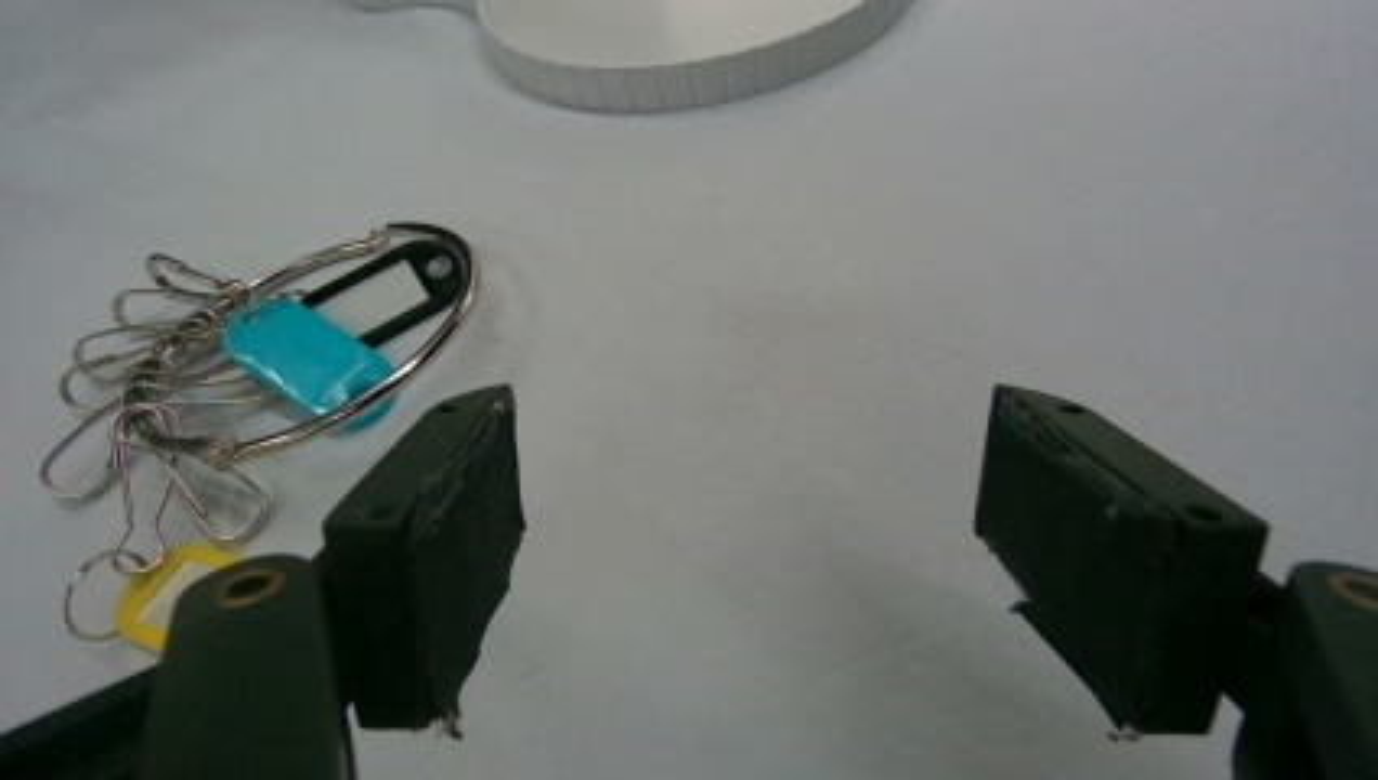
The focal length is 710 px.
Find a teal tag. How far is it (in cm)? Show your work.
Position in the image: (313, 365)
Endpoints: (279, 394), (325, 323)
Size in pixels = sqrt((325 - 279)**2 + (394 - 323)**2) = 85 px
Real size ~ 2.1 cm
Distance from the camera = focal length * real size / size in pixels = 710 * 2.1 / 85 = 17.5 cm
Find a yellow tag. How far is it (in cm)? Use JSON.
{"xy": [151, 593], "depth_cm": 15.0}
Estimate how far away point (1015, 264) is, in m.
0.17
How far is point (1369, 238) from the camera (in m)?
0.16
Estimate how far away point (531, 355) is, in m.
0.18
